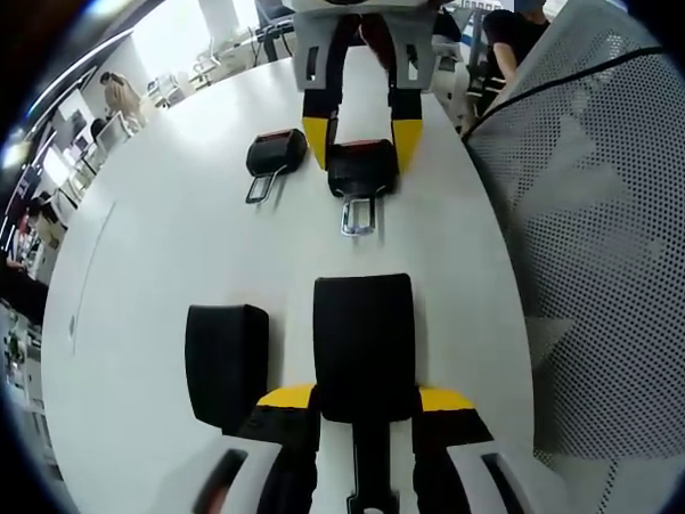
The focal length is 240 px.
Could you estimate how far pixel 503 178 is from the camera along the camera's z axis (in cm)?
16.4

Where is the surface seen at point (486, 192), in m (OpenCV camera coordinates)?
(0.127, -0.060, 0.185)

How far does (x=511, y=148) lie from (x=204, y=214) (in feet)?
0.918

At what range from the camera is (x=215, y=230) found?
0.192m

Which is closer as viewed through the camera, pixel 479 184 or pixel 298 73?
pixel 298 73

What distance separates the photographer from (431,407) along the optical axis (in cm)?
7.6

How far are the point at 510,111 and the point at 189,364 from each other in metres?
0.297

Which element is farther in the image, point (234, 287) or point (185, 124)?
point (185, 124)

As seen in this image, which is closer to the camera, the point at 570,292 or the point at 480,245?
the point at 570,292

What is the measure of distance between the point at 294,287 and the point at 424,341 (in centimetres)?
8.8

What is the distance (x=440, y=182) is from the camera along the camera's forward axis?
7.11 inches

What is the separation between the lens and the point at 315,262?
162 mm

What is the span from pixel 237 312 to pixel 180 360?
0.084 meters

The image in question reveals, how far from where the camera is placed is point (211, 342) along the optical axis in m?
0.117

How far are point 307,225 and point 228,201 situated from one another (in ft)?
0.297

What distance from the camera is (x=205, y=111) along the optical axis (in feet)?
1.186

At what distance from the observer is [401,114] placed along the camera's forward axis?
0.473 feet

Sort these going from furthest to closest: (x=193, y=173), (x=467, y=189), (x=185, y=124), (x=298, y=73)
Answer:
(x=185, y=124), (x=193, y=173), (x=467, y=189), (x=298, y=73)

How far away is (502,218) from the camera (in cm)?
16.8

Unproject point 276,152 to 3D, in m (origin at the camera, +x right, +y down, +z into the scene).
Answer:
(-0.061, -0.095, 0.199)

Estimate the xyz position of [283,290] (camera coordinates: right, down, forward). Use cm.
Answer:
(-3.9, 2.2, 15.7)

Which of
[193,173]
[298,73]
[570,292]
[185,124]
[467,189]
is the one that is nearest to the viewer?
[570,292]

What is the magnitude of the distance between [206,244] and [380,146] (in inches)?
6.44
